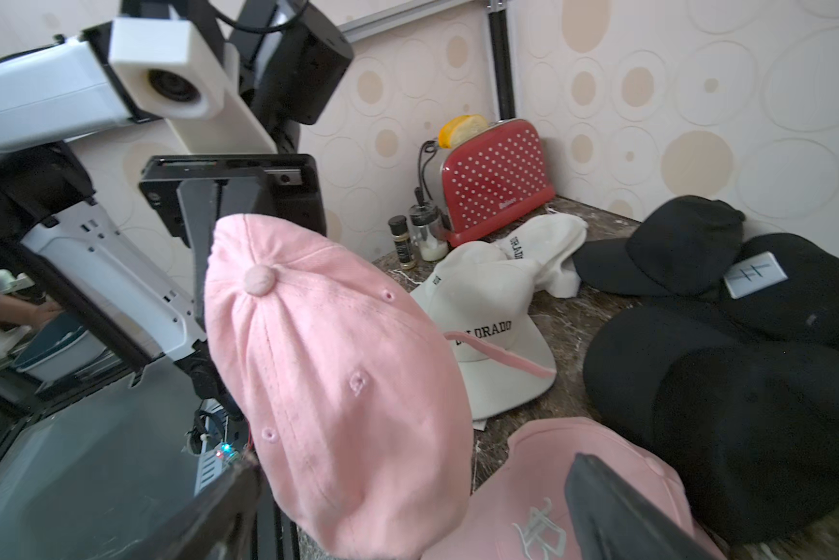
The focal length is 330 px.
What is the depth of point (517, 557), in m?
0.244
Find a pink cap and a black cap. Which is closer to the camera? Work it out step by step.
Pink cap: pixel (335, 361), depth ≈ 14.5 cm
Black cap: pixel (676, 257), depth ≈ 44.0 cm
Depths: 14.5 < 44.0
Closer to the camera: pink cap
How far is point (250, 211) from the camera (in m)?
0.183
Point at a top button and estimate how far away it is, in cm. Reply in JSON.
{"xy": [260, 275], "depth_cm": 15.3}
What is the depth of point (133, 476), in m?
0.495
